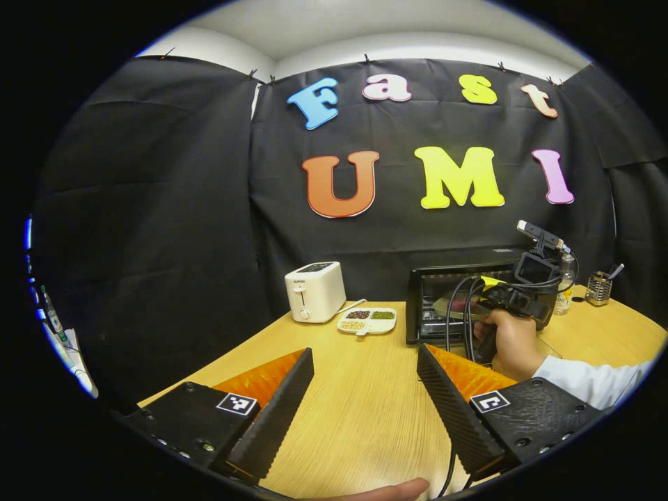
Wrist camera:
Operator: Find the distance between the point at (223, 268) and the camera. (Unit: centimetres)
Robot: Approximately 77.8 cm
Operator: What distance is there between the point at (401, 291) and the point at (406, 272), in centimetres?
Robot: Approximately 8.7 cm
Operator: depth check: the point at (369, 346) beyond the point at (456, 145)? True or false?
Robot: False
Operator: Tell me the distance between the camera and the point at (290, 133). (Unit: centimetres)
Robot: Approximately 88.5 cm
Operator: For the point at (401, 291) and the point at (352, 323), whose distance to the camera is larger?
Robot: The point at (401, 291)
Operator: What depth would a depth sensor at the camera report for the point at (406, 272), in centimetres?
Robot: Approximately 80.9 cm
